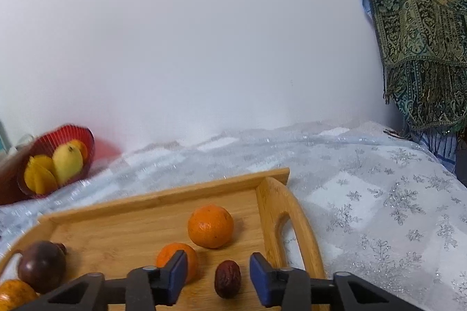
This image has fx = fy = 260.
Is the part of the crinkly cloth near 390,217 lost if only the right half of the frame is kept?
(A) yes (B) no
B
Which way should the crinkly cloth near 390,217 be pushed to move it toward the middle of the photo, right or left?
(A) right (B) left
B
